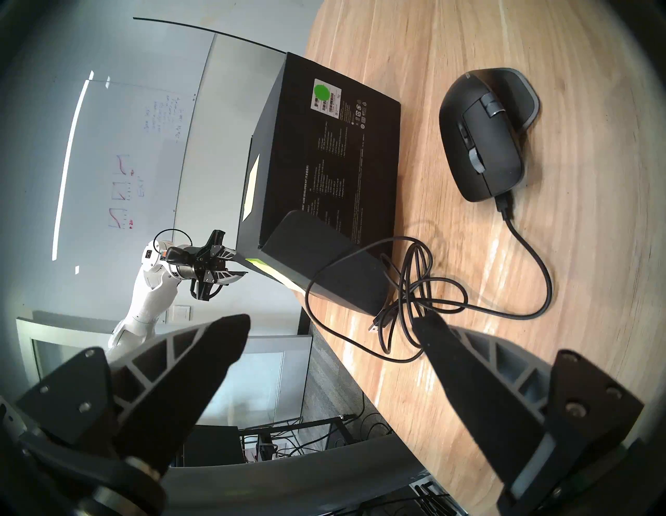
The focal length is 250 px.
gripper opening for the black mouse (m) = 0.06
